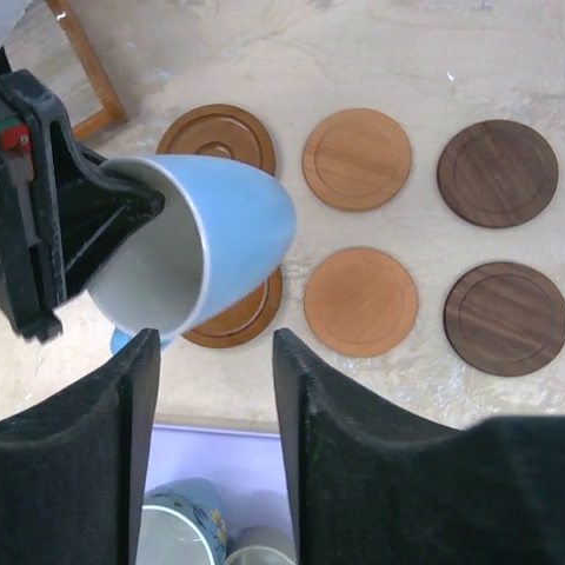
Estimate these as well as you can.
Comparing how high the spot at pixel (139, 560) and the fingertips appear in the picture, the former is lower.
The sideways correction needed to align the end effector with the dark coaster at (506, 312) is 0.227 meters to the right.
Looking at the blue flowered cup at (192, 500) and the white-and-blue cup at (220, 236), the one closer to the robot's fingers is the white-and-blue cup.
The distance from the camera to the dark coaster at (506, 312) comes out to 0.361 meters.
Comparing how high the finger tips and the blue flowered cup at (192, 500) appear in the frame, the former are higher.
